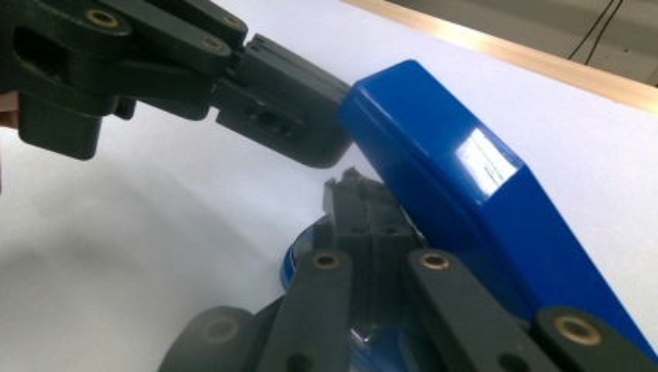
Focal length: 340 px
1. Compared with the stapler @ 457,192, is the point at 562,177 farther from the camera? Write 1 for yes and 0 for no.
1
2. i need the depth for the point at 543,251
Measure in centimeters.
About 6.9 centimeters
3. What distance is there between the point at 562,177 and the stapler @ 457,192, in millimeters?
About 149 millimeters
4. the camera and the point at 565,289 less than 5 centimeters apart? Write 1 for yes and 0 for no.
0
